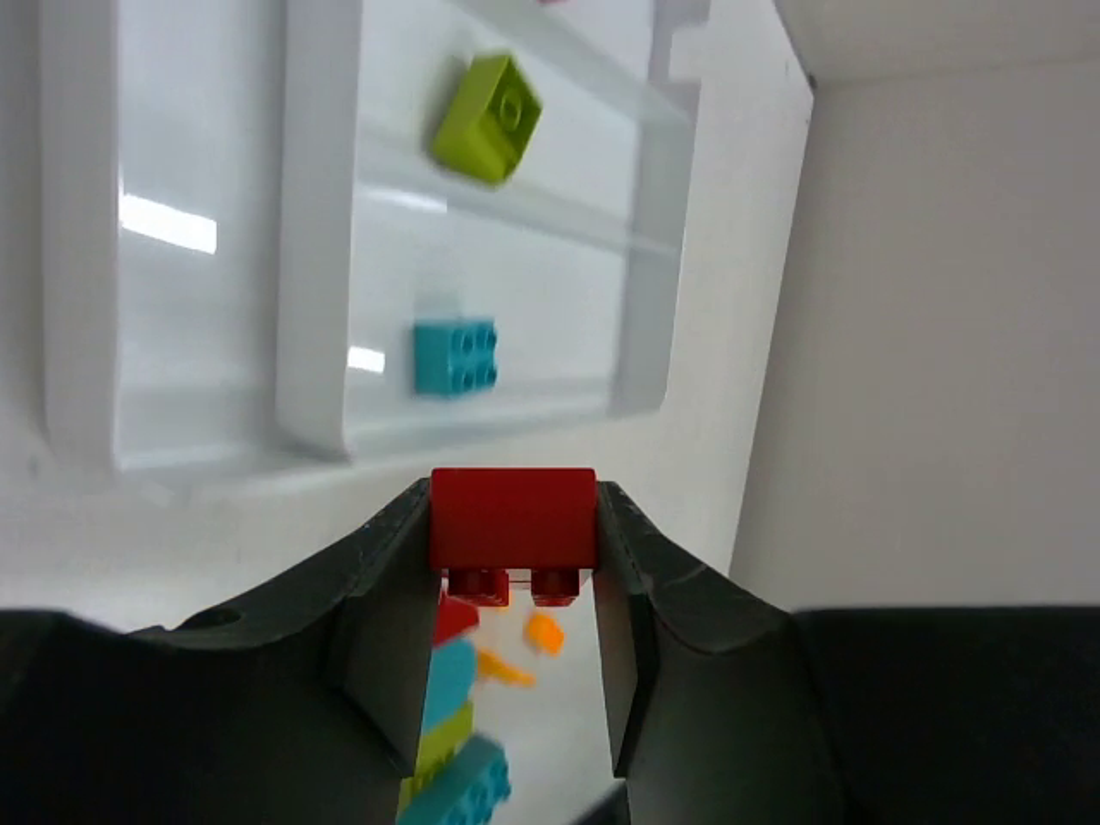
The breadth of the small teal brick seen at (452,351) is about 0.035 metres.
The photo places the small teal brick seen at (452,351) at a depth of 0.280 metres.
